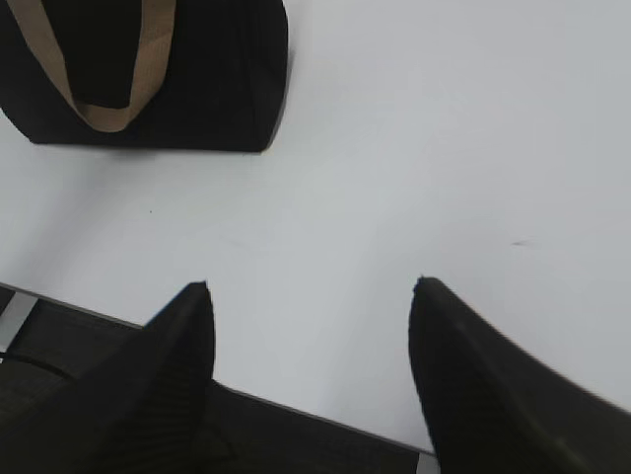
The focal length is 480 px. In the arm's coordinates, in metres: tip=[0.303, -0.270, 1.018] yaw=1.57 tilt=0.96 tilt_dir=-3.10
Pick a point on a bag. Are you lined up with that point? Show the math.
Bag: pixel (112, 73)
Spot straight below the gripper: (327, 438)
Offset right in the image ≈ -0.171 m
Offset up in the image ≈ 0.277 m
Image right, in the arm's axes = (cos(yaw), sin(yaw)) = (cos(1.57), sin(1.57)) = (0.001, 1.000)
Image up, in the arm's axes = (-sin(yaw), cos(yaw)) = (-1.000, 0.001)
Move = offset right * image right + offset up * image up = -0.171 * (0.001, 1.000) + 0.277 * (-1.000, 0.001) = (-0.277, -0.171) m
Target = tip + move = (0.303, -0.270) + (-0.277, -0.171) = (0.026, -0.441) m
Distance to move = sqrt((-0.277)^2 + (-0.171)^2) = 0.326 m
Lined up (within 0.02 m)? 0.326 >= 0.02, so no
